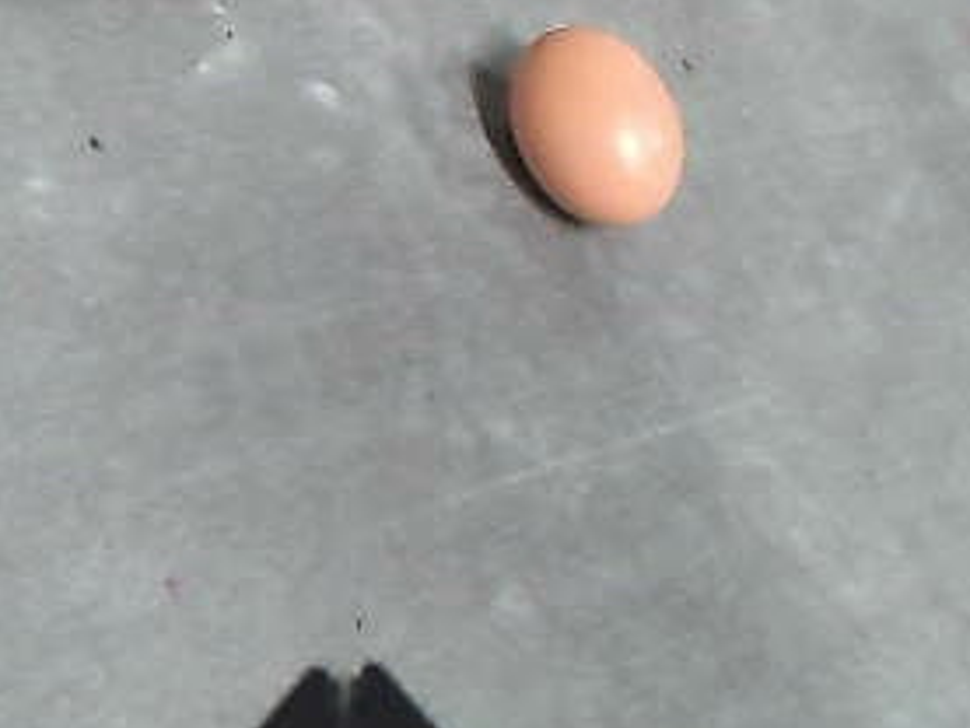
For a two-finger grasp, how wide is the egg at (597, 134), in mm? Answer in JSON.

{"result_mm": 47}

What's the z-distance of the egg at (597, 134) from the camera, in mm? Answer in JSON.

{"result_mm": 438}

